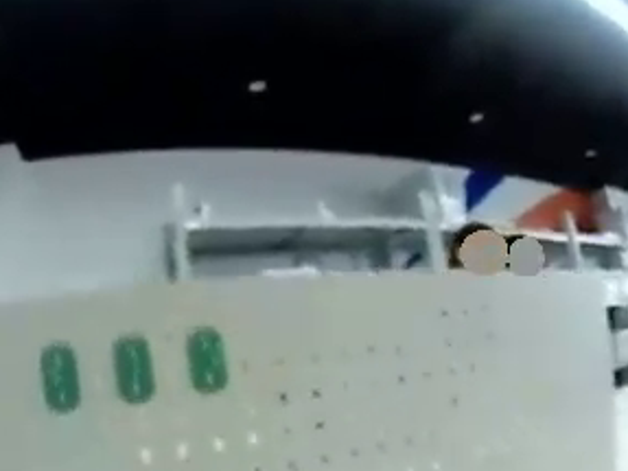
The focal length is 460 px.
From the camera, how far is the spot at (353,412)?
33.2 cm.
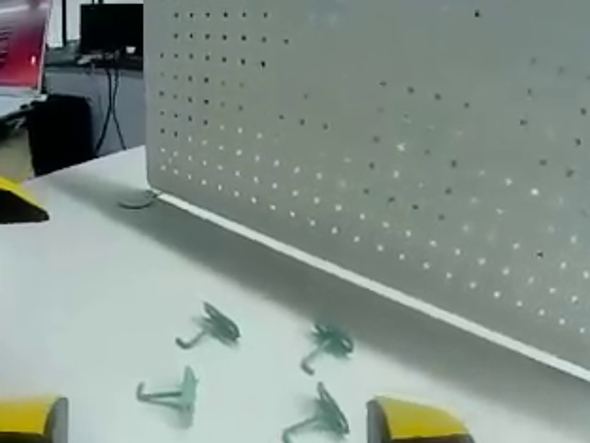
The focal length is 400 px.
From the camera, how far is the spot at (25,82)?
61.1 cm.
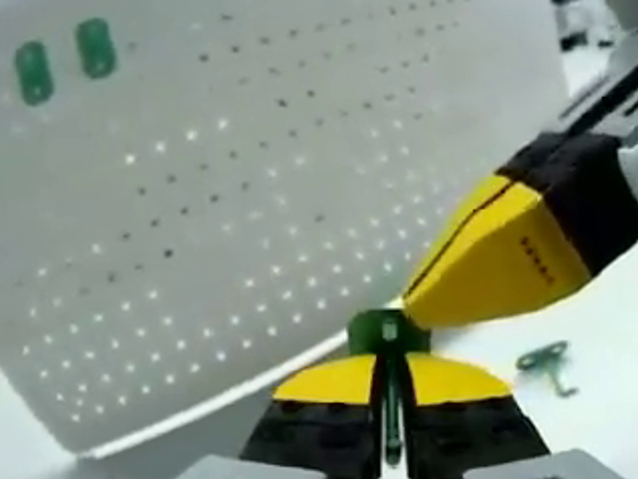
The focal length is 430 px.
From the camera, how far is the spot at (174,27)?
27.6 cm.
